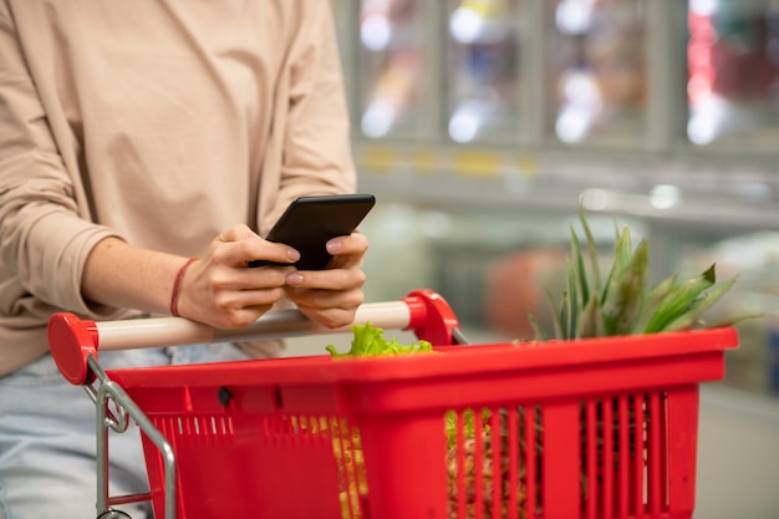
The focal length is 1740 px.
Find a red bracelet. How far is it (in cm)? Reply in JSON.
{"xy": [179, 285], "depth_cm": 165.1}
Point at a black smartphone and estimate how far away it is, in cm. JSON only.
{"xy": [317, 225], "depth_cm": 152.4}
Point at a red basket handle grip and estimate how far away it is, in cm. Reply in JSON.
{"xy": [269, 326], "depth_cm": 169.0}
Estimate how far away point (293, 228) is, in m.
1.51
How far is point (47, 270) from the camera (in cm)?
171.4
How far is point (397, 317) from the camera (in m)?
1.74
